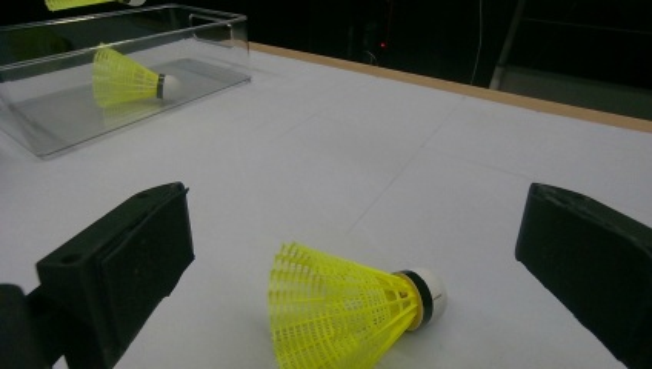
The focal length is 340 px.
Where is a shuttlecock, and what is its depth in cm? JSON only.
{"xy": [125, 82], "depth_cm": 30.5}
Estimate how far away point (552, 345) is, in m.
0.16
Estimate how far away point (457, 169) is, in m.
0.28
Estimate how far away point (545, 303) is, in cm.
17.7
